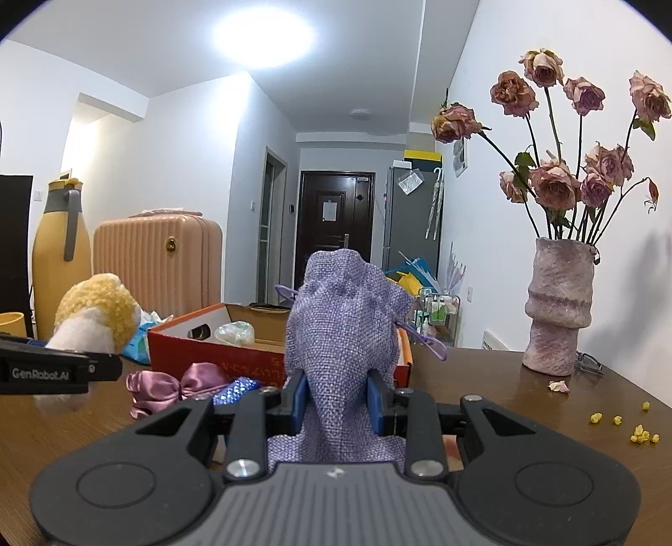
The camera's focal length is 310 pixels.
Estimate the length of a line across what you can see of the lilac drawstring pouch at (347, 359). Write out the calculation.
Actual span ~ 6.0 cm
Edges: (284, 355), (395, 362)
Span in pixels = sqrt((395 - 284)**2 + (362 - 355)**2) = 111 px
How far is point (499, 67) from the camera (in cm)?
106.6
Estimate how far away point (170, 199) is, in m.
2.749
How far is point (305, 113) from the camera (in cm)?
360.8
